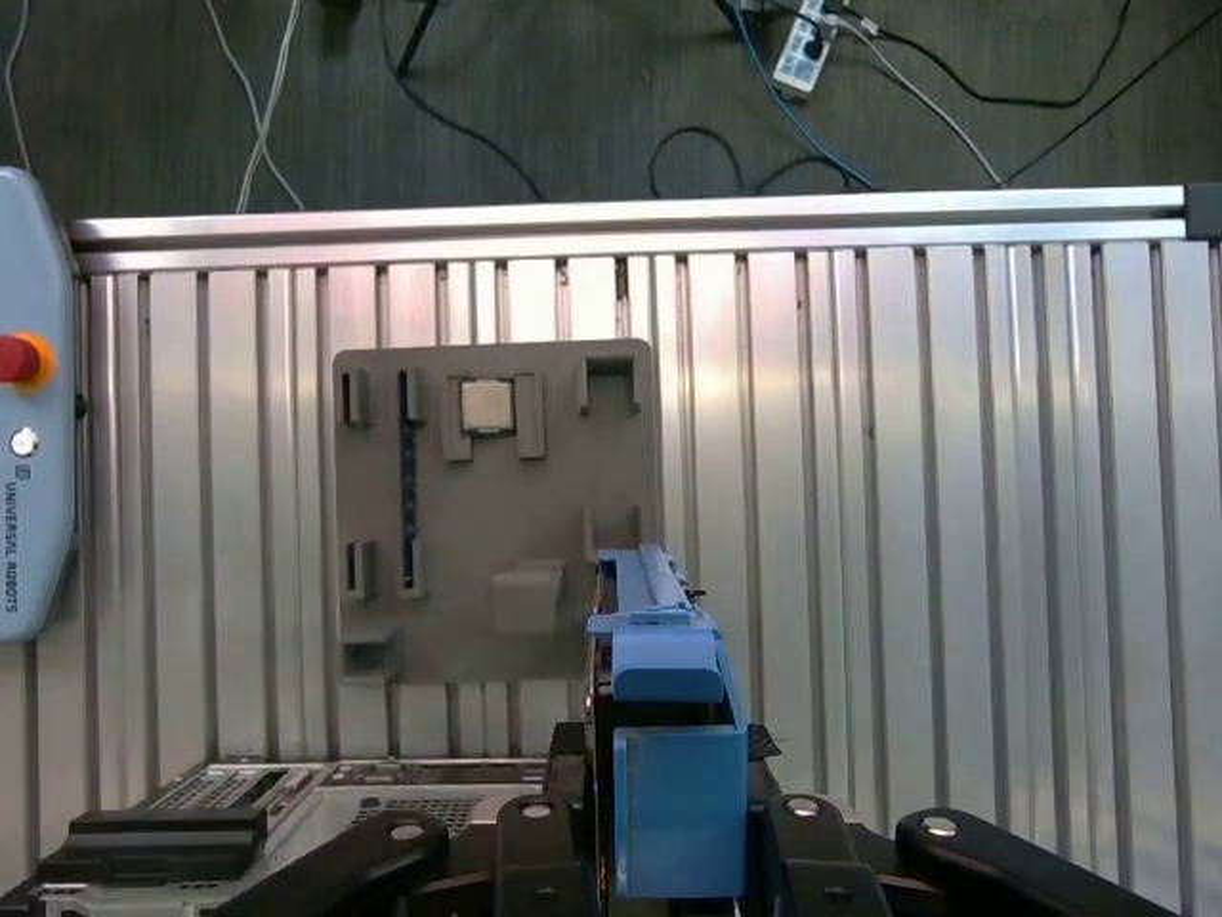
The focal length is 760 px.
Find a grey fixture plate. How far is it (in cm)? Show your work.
Location: (499, 505)
Edge pixels: (492, 346), (501, 678)
Span in pixels = √((501 - 492)² + (678 - 346)²) = 332 px
True span ≈ 21.5 cm
Depth = focal length · true span / span in pixels = 760 · 21.5 / 332 = 49.2 cm
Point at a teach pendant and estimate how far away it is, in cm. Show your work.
Location: (29, 480)
Edge pixels: (39, 188), (39, 633)
Span in pixels = 633 - 188 = 445 px
True span ≈ 28.0 cm
Depth = focal length · true span / span in pixels = 760 · 28.0 / 445 = 47.8 cm
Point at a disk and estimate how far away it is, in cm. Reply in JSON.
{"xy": [659, 660], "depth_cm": 12.8}
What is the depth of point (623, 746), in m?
0.121
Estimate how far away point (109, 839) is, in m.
0.349
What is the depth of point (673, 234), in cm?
50.4
